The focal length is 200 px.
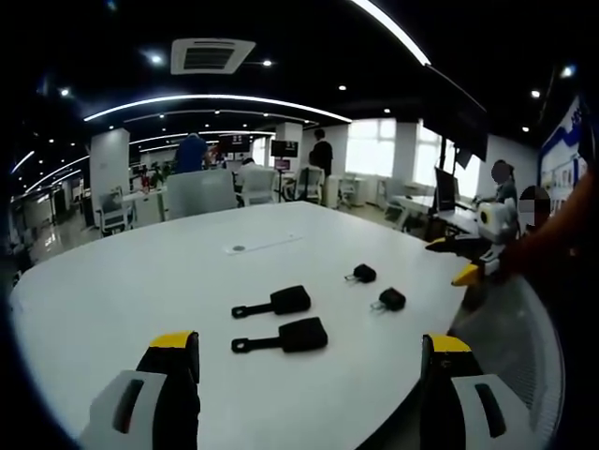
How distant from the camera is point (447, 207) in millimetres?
905

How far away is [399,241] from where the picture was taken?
2.497 feet

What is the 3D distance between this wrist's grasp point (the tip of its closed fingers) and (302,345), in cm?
19.4

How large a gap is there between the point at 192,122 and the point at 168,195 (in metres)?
5.396

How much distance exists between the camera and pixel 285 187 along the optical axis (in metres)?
3.432

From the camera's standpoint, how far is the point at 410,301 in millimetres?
406

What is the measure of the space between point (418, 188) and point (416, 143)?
3.714ft

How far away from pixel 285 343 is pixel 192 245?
0.536 meters

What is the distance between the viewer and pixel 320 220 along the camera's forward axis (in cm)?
96.8

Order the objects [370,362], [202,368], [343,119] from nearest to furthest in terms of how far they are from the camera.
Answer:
1. [202,368]
2. [370,362]
3. [343,119]

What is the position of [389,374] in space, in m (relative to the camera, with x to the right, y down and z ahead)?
(0.123, 0.206, 0.235)

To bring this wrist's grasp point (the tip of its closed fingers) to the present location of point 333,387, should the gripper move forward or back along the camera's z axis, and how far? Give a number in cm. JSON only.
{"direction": "forward", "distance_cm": 10.6}

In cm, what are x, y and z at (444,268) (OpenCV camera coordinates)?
(45.1, 9.5, 55.2)

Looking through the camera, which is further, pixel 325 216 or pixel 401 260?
pixel 325 216

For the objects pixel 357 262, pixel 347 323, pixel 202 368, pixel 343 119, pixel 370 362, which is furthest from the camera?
pixel 343 119

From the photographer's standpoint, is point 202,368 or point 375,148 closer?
point 202,368

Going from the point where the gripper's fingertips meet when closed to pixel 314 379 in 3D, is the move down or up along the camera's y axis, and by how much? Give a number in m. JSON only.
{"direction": "down", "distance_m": 0.141}

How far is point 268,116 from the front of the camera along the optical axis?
507.0cm

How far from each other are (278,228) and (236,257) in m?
0.297

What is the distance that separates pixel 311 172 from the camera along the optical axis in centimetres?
308.1

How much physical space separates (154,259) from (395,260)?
79.3 centimetres

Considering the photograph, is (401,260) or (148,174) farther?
(148,174)

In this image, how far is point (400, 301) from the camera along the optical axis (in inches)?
14.98

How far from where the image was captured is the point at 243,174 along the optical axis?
2.391 metres

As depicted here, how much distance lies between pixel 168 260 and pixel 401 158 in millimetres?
5051

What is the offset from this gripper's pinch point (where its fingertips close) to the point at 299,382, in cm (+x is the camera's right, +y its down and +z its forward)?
(-1.8, 14.3, 11.2)

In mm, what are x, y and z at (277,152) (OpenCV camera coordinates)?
(-581, -1574, 3263)
